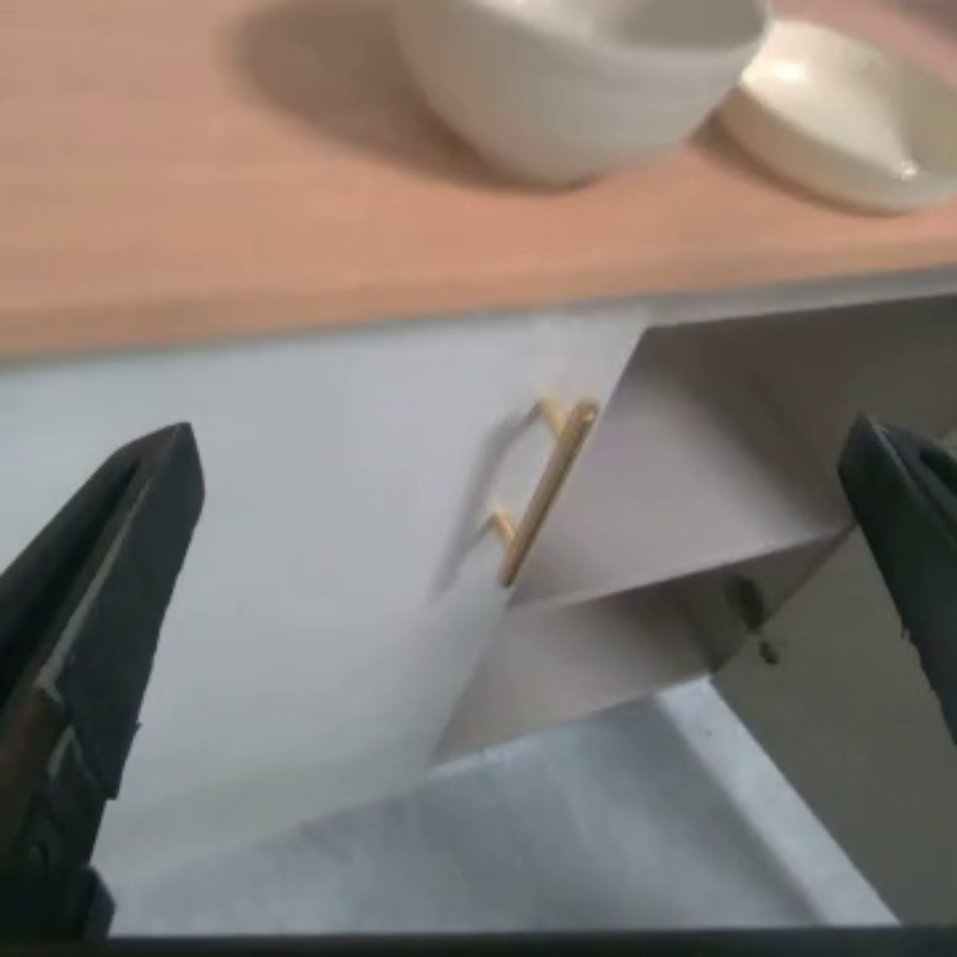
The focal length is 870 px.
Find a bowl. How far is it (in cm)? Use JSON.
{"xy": [575, 83], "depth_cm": 27.5}
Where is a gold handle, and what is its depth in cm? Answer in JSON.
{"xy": [567, 426], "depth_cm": 39.4}
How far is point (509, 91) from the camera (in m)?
0.287
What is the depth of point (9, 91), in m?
0.276
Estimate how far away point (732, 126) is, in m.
0.391
